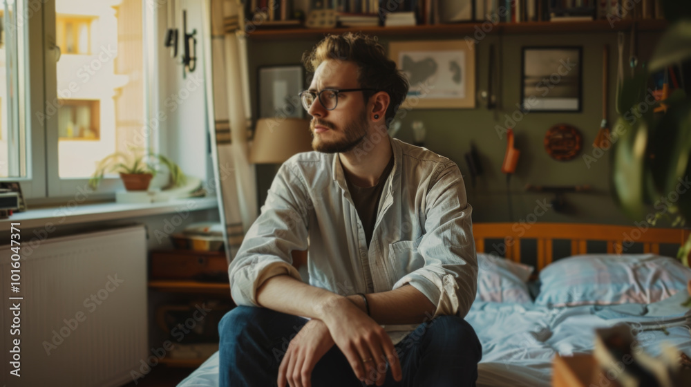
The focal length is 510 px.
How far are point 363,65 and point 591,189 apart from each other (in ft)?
6.12

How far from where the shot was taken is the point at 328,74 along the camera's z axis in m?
1.51

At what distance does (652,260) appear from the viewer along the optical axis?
7.60ft

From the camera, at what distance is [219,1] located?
257 cm

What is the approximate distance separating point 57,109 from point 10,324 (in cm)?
91

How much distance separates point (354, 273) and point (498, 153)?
5.72ft

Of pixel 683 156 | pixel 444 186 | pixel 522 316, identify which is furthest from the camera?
pixel 522 316

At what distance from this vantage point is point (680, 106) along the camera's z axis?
1.63 ft

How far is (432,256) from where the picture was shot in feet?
4.02

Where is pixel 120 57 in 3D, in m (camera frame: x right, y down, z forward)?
(-1.09, -0.66, 2.50)

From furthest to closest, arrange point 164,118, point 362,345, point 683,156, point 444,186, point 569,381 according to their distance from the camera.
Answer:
point 164,118 > point 444,186 > point 362,345 > point 569,381 > point 683,156

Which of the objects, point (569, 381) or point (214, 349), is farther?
point (214, 349)

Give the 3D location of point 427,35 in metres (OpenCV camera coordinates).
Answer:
(0.46, -0.90, 2.92)

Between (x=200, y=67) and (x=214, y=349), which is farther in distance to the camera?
(x=200, y=67)

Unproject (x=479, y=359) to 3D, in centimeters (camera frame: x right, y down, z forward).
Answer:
(28, 35, 107)

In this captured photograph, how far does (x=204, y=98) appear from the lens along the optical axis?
286cm

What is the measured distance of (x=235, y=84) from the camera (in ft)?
8.78

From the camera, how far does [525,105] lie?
113 inches

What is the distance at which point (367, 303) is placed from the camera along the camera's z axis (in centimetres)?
109

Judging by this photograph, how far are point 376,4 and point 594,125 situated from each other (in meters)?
1.37

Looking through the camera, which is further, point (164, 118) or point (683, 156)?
point (164, 118)

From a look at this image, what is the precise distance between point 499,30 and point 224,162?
5.41 feet

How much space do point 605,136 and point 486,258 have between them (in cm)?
100
